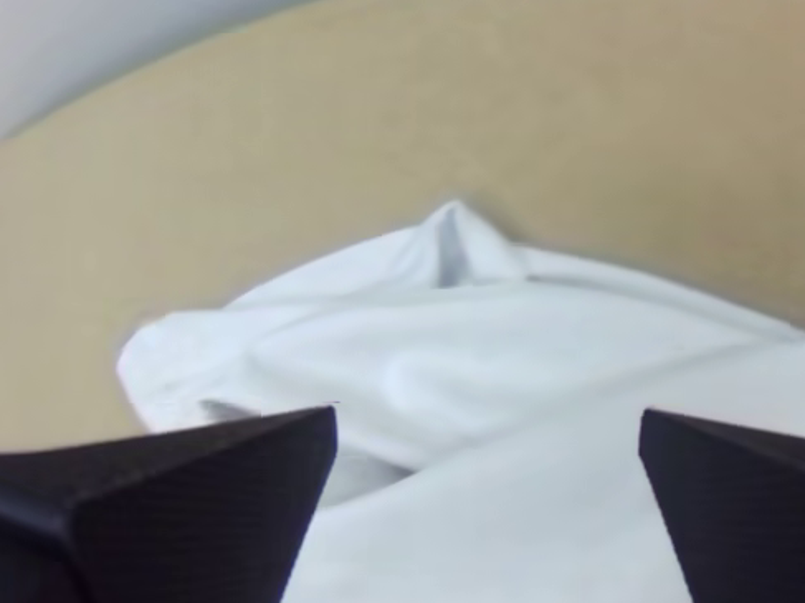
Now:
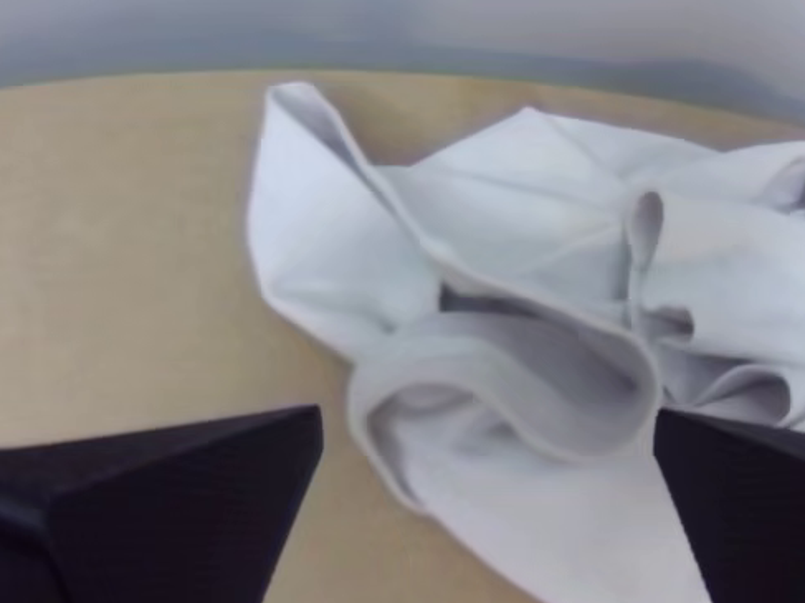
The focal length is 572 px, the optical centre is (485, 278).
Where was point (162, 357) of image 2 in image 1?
[381, 107]
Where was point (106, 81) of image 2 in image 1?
[309, 9]
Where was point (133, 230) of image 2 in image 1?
[350, 61]
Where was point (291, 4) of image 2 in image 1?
out of view
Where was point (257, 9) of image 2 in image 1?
out of view
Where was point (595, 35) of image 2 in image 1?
out of view
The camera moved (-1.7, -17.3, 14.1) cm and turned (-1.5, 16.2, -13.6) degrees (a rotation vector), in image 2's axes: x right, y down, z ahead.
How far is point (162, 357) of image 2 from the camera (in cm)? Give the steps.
In image 1: (381, 107)
Lens distortion: too large to triangulate
Depth ≈ 18.2 cm
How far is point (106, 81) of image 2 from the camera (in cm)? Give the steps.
In image 1: (309, 9)
Lens distortion: too large to triangulate
Depth ≈ 20.8 cm
